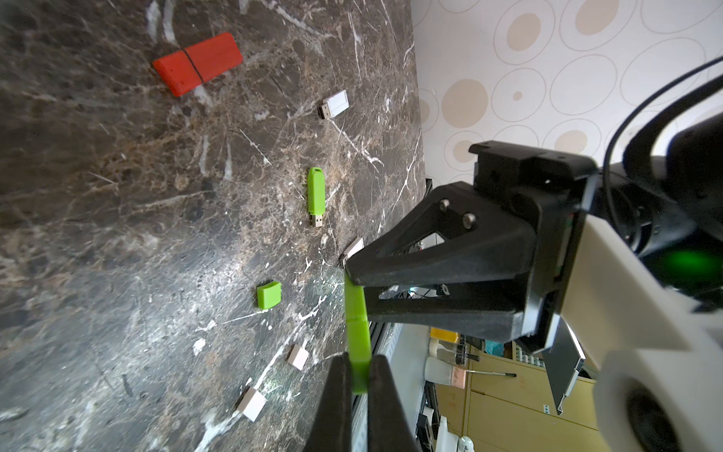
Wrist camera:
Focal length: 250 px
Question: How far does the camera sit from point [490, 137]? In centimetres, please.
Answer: 63.5 centimetres.

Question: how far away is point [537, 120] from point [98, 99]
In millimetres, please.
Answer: 722 millimetres.

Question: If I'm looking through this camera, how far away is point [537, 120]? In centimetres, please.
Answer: 57.7 centimetres.

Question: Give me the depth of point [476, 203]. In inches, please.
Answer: 5.1 inches.

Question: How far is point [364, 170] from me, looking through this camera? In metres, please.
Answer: 0.357 metres.

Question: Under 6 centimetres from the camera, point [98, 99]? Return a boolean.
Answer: False

